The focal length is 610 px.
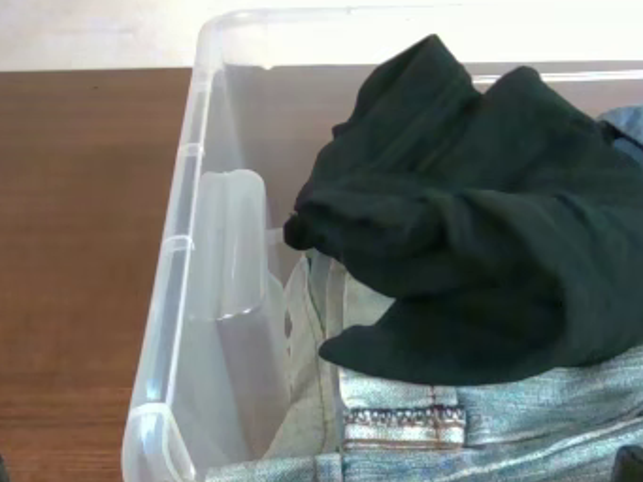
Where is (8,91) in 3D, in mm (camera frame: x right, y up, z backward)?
(-290, 138, -567)

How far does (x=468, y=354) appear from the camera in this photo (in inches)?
6.82

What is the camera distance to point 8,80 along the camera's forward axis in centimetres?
58.7

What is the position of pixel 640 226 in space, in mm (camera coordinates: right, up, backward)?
(93, 4, -179)

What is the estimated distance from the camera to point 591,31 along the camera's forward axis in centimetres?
59.2

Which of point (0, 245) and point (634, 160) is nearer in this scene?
point (634, 160)

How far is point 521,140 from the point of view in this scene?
0.244 metres

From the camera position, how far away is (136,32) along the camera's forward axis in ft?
1.930

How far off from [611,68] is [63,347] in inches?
13.06

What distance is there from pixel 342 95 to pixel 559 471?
254mm

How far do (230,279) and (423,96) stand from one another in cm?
12.7

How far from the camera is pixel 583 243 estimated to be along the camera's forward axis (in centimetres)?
17.0

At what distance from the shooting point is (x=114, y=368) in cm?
30.2

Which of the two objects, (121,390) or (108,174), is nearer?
(121,390)

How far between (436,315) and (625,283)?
2.06 inches

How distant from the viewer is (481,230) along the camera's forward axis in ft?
0.575

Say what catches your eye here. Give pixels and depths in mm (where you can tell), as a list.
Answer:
- black garment [502,226]: 171 mm
- container [168,304]

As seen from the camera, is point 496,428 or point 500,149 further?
point 500,149
